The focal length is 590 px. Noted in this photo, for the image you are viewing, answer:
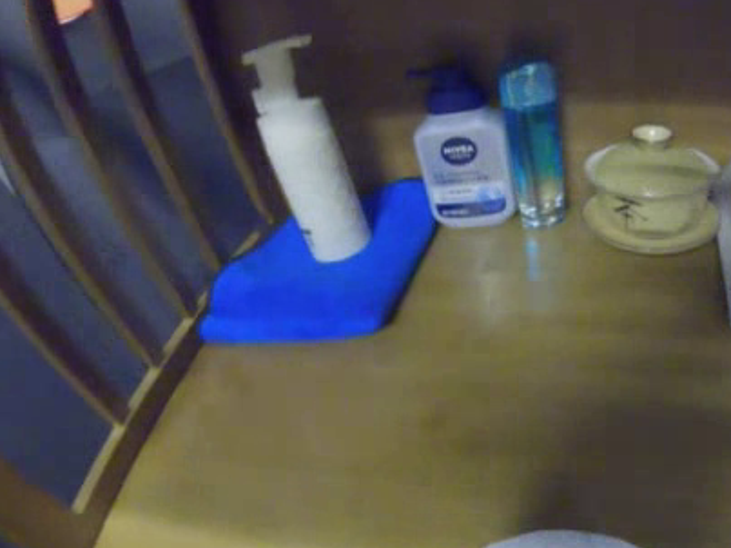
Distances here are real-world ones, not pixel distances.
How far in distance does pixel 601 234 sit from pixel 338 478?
8.97 inches

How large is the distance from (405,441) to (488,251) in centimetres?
17.2

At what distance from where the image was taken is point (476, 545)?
208 millimetres

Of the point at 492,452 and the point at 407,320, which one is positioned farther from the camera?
the point at 407,320

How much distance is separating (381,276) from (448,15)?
0.657ft

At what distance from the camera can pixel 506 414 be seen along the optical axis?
0.263m

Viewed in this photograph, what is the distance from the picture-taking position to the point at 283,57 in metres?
0.328

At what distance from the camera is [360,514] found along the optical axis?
0.241 metres

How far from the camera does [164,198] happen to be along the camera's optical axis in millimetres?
377

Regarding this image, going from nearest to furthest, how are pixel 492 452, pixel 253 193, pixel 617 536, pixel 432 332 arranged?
pixel 617 536, pixel 492 452, pixel 432 332, pixel 253 193

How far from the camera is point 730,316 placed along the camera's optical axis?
27.1 cm

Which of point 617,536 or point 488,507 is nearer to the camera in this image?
point 617,536

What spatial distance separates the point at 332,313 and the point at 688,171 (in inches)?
8.98

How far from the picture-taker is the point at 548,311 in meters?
0.318

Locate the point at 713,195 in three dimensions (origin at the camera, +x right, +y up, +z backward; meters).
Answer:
(0.224, 0.074, -0.343)

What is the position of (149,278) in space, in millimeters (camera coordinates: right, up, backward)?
(-144, 6, -368)

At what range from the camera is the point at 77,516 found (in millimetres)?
275

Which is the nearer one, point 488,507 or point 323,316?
point 488,507

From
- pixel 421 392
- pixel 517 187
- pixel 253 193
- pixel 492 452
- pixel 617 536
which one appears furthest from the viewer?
pixel 253 193

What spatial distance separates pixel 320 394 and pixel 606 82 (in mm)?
277

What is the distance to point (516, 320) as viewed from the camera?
0.319m

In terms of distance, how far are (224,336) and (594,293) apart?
0.777 ft

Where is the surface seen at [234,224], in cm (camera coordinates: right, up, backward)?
(-10.4, 4.8, -44.9)
